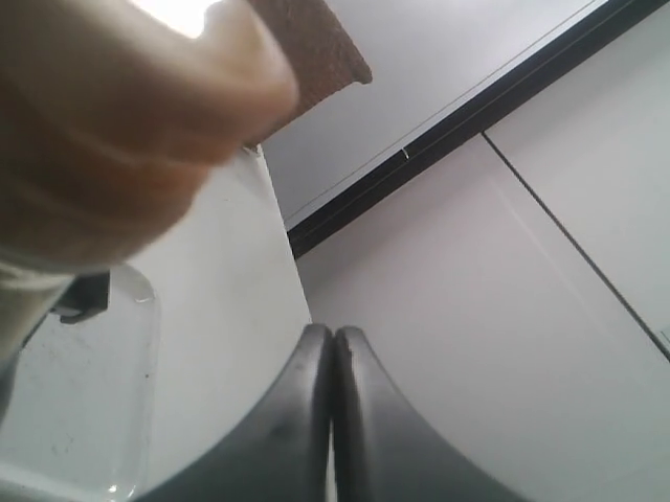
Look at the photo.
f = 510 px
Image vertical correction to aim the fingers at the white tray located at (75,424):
down
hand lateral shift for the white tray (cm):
left: 14.6
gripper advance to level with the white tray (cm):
14.2
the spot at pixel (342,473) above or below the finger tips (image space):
below
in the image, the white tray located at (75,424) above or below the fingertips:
below
